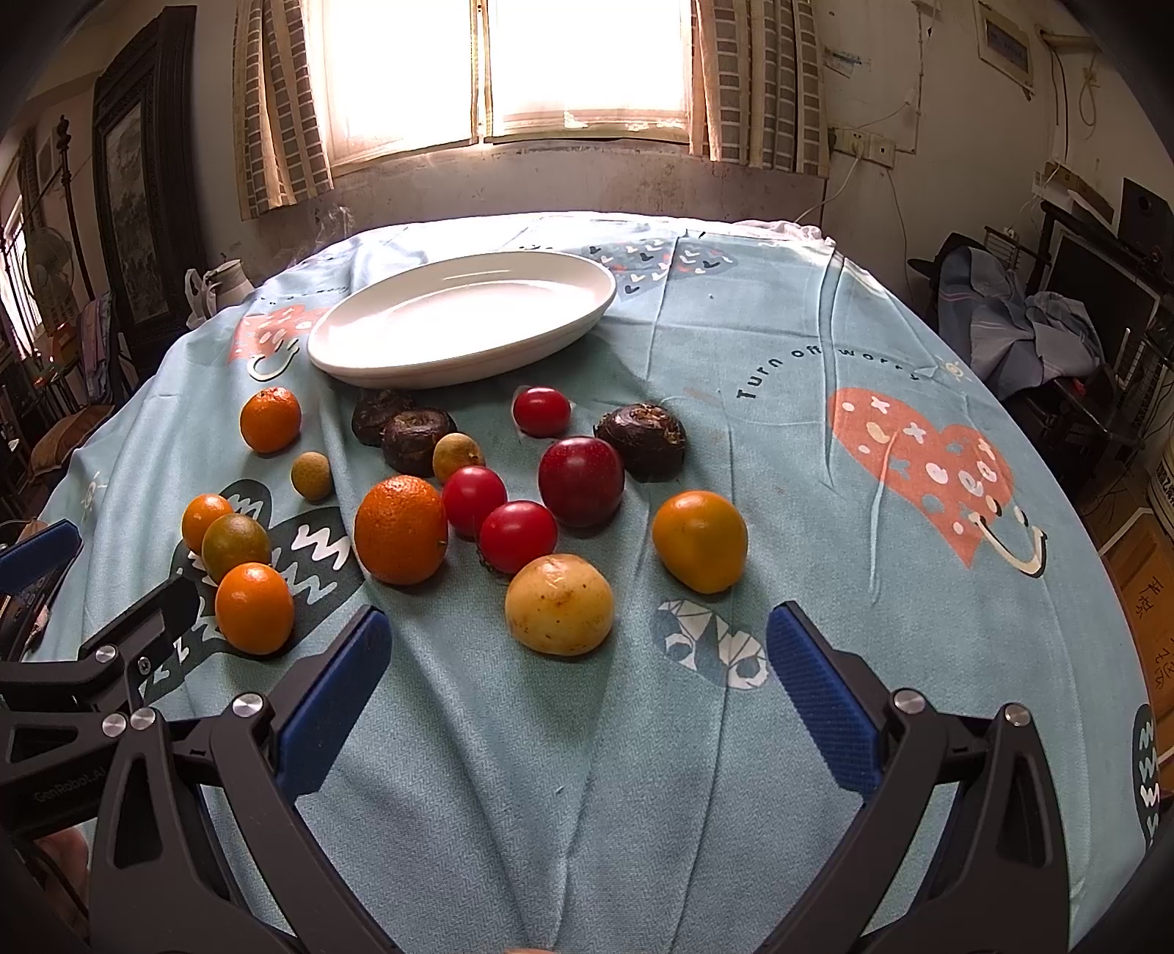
Teleop here, how wide is the orange fruit at (x=699, y=541) so I can set the jaws, in metres? A rough figure will do. Answer: 0.04 metres.
Which has more distance from the camera: the empty white plate or the yellow fruit at (x=560, y=604)? Answer: The empty white plate.
I'd like to know the distance between the orange fruit at (x=699, y=541) and the yellow fruit at (x=560, y=604). (Unit: metres) A rough figure will do. Answer: 0.06 metres.
